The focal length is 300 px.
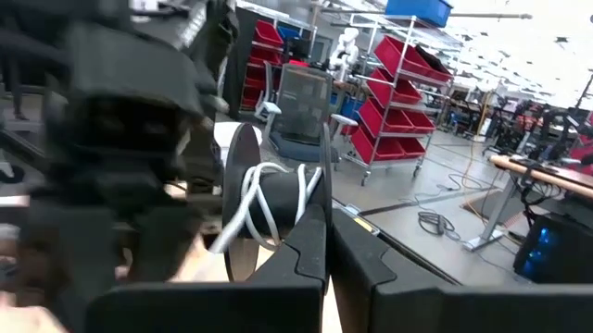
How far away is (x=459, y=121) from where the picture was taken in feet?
18.94

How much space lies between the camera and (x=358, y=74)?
3598 millimetres

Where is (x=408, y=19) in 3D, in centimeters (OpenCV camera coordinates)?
(110.3, -148.7, 298.2)

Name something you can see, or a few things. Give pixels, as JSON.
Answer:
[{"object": "cord-wrapped reel", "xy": [263, 220]}]

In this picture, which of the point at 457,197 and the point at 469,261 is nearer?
the point at 469,261

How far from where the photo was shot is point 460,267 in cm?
215.5

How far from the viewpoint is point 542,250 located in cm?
210.2

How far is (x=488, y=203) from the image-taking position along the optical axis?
134.99 inches

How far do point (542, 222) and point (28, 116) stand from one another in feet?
12.35

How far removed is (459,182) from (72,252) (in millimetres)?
4648

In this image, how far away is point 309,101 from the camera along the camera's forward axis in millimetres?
2733

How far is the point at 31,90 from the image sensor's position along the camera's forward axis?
8.413 feet

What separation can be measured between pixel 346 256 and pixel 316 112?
273.2 cm

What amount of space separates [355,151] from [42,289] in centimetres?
360.1

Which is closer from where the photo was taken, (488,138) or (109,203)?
(109,203)

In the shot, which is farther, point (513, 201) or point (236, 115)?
point (236, 115)

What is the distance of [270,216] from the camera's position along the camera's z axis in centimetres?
11.7

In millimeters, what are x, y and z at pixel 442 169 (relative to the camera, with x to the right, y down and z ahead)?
(2237, 24, 4627)
